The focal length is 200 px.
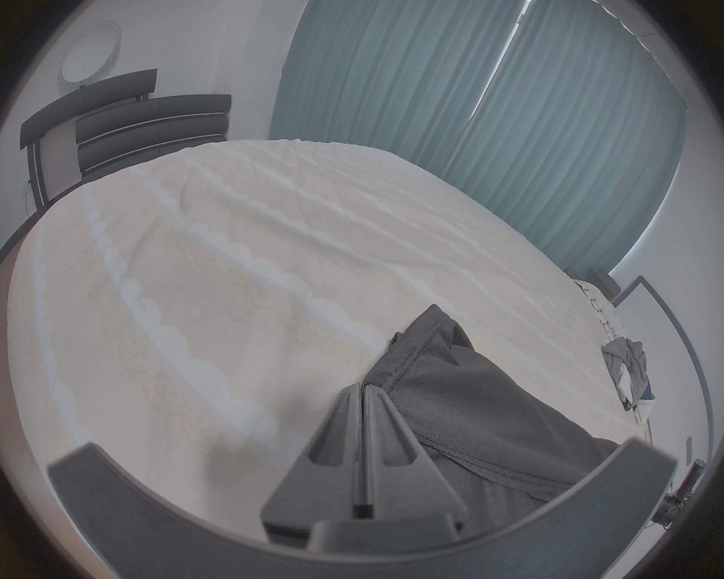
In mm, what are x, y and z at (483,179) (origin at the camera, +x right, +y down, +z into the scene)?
(867, -772, 1131)

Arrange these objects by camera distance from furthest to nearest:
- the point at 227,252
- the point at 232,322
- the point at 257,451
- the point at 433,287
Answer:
the point at 433,287, the point at 227,252, the point at 232,322, the point at 257,451

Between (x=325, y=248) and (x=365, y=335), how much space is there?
87 mm

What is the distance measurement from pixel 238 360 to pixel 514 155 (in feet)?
5.52

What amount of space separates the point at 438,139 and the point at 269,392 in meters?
1.62

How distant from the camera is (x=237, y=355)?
89 millimetres

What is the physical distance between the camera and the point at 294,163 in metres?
0.31

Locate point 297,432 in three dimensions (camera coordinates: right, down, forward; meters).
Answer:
(-0.030, 0.068, 0.078)

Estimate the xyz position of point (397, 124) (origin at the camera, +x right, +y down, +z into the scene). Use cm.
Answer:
(27.0, -121.0, 115.8)

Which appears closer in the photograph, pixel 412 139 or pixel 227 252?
pixel 227 252

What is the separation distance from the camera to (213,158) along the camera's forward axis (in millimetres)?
217

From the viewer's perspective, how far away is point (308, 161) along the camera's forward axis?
1.118 ft

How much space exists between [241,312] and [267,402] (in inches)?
2.14

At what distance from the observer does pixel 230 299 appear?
10.7cm

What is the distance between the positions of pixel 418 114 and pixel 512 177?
0.79 meters

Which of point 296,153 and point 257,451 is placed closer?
point 257,451

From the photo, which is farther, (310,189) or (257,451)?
(310,189)

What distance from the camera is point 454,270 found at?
9.26 inches

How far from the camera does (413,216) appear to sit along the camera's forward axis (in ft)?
1.05

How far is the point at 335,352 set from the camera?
0.11 metres

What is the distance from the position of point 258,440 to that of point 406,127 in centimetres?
168.8

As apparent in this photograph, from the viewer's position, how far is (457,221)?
0.42 meters

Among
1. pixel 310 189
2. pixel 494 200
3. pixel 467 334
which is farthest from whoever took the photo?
pixel 494 200
